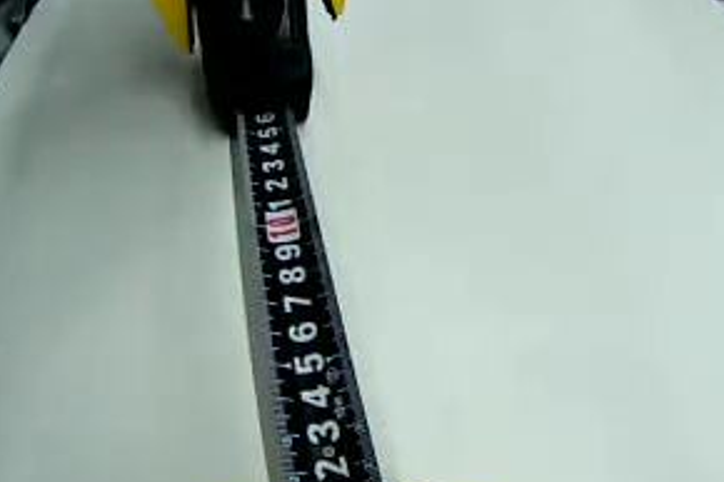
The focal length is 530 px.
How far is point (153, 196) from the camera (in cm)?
19.9
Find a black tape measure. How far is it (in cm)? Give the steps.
Location: (300, 348)
Endpoints: (255, 344), (340, 323)
Span in the image = √((340 − 255)² + (344 − 323)²) = 88 px
Physical span ≈ 2.5 cm
Distance = focal length × physical span ÷ span in the image = 530 × 2.5 ÷ 88 = 15.1 cm
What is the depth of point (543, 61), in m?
0.255
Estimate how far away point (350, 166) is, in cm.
20.5
